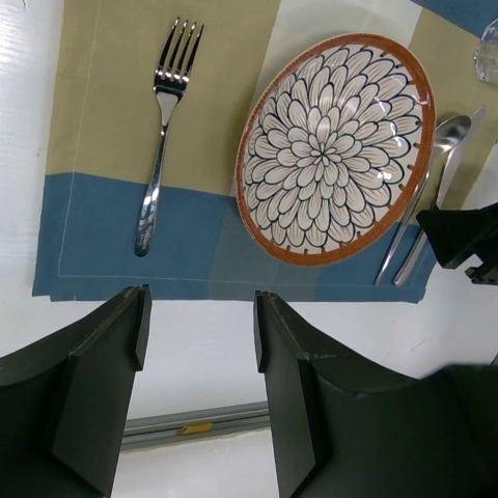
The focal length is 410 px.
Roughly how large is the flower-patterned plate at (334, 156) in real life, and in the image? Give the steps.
Real size ≈ 20.3 cm
Edge pixels: (276, 257), (393, 41)
Size in pixels = sqrt((393 - 276)^2 + (257 - 41)^2) = 246 px
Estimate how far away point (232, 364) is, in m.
0.480
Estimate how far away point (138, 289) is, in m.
0.147
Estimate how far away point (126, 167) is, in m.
0.324
